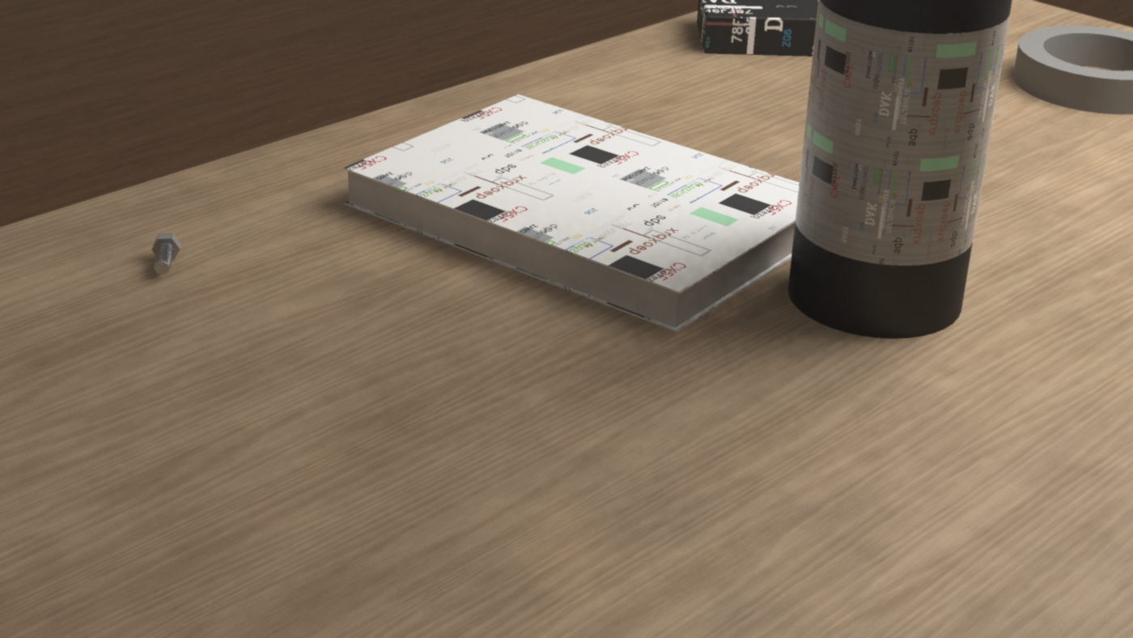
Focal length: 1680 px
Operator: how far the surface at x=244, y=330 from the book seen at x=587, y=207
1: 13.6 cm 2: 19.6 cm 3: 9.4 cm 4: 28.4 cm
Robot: 2: 19.6 cm
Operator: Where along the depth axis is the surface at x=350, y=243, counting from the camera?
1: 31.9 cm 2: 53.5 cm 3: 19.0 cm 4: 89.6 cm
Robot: 4: 89.6 cm
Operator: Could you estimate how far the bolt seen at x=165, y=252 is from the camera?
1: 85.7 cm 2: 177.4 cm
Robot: 1: 85.7 cm
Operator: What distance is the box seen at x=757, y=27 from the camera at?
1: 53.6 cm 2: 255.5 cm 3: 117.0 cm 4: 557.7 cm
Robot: 3: 117.0 cm
